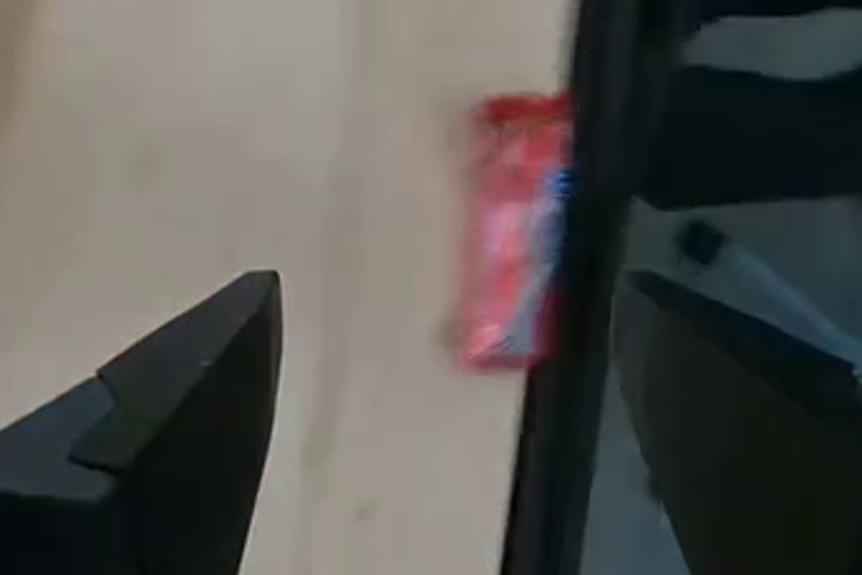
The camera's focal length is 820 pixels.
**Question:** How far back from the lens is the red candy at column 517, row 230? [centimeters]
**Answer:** 18.8 centimeters.

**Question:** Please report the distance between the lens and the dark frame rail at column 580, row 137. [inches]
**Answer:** 7.5 inches.

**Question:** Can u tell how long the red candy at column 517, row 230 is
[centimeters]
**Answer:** 6.3 centimeters.

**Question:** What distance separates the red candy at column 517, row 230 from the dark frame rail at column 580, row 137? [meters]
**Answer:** 0.026 meters.

